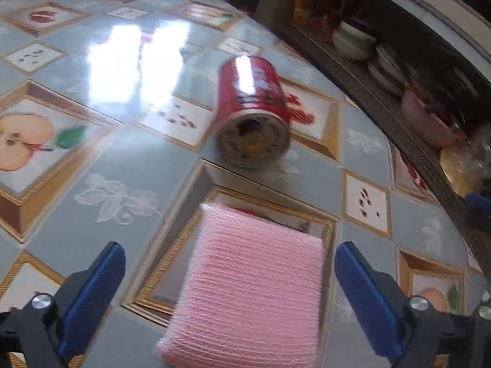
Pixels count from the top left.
the red drink can seen at (254, 112)_width - 5.9 centimeters.
the red drink can seen at (254, 112)–the fruit-patterned table seen at (120, 150) distance - 11.0 centimeters.
the fruit-patterned table seen at (120, 150) depth (from camera) - 21.0 centimeters.
the red drink can seen at (254, 112) camera distance - 19.2 centimeters.
